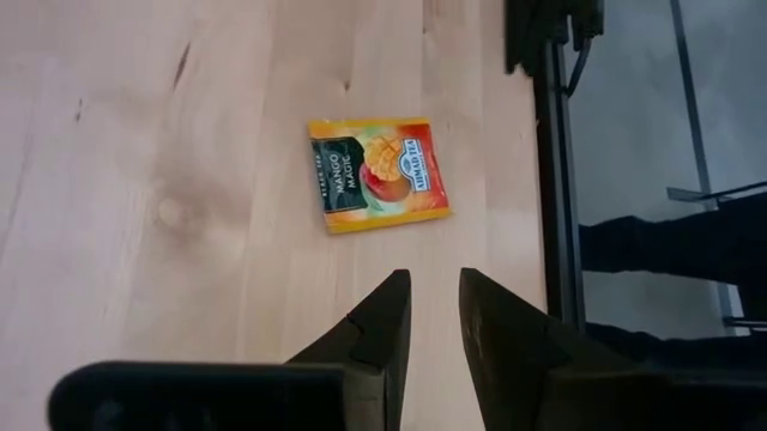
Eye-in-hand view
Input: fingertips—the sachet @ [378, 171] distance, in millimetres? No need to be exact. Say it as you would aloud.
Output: One hundred twenty-four millimetres.
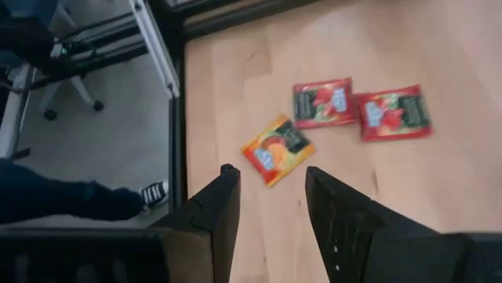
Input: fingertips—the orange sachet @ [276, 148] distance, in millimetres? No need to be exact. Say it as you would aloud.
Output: Two hundred twenty-one millimetres.
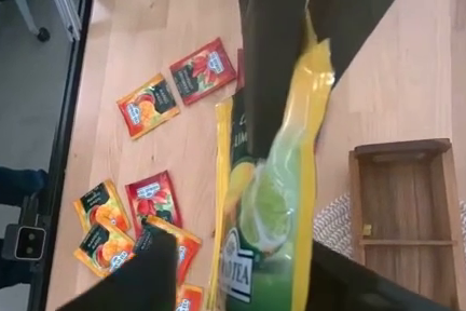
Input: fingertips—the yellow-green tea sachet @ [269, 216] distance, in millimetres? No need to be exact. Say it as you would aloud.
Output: Thirty millimetres.
